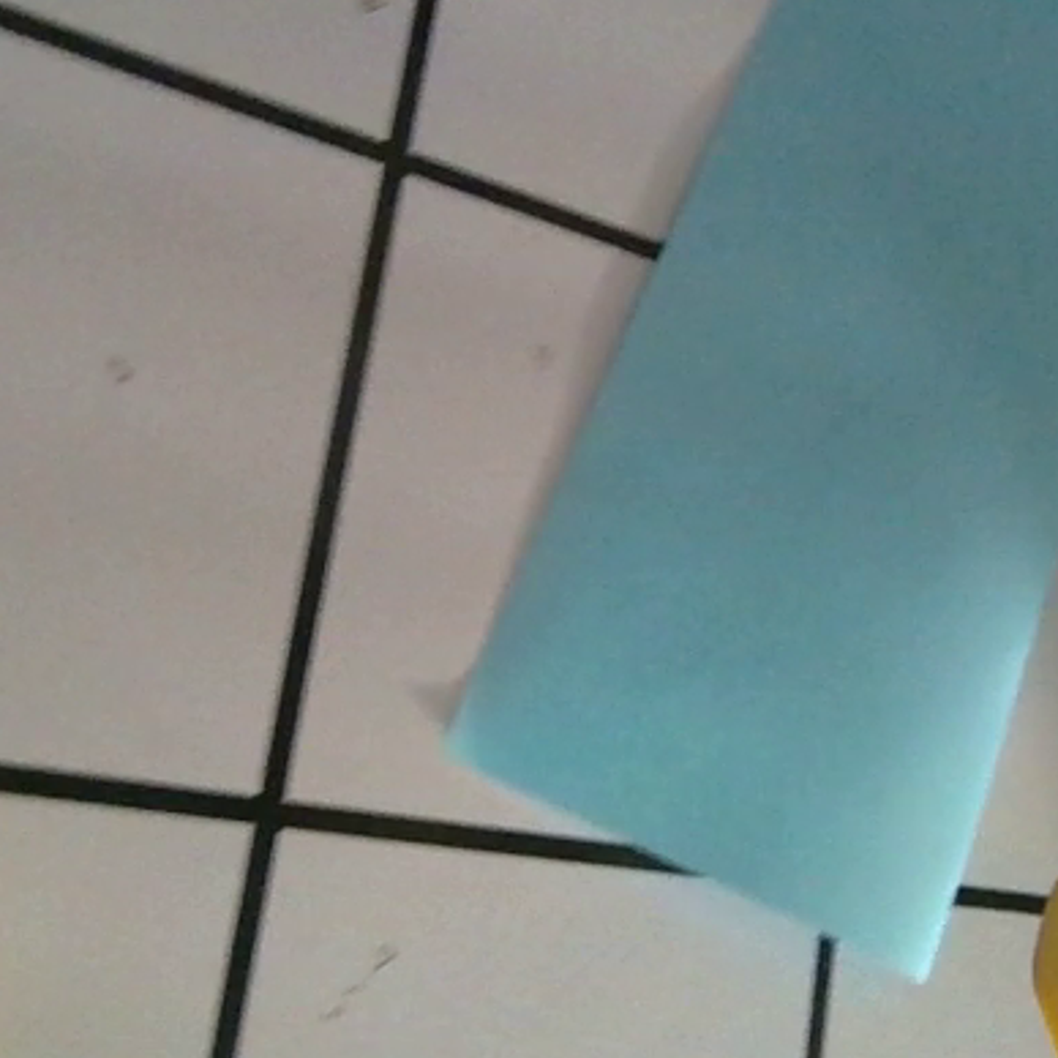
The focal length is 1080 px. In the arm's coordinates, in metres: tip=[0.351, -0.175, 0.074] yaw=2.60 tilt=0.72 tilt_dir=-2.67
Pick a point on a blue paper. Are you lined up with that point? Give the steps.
Blue paper: pixel (751, 663)
Where the gripper would land, going straight down: (306, 830)
Gap right in the picture ≈ 0.076 m
Gap up in the picture ≈ 0.025 m
Picture right, in the arm's axes = (cos(yaw), sin(yaw)) = (cos(2.60), sin(2.60)) = (-0.857, 0.516)
Picture up, in the arm's axes = (-sin(yaw), cos(yaw)) = (-0.516, -0.857)
Move = gap right · picture right + gap up · picture up = 0.076 · (-0.857, 0.516) + 0.025 · (-0.516, -0.857) = (-0.078, 0.018) m
Goal = tip + move = (0.351, -0.175) + (-0.078, 0.018) = (0.273, -0.157) m
Distance to move = √((-0.078)² + 0.018²) = 0.080 m
Lined up (within 0.02 m)? 0.080 ≥ 0.02, so no
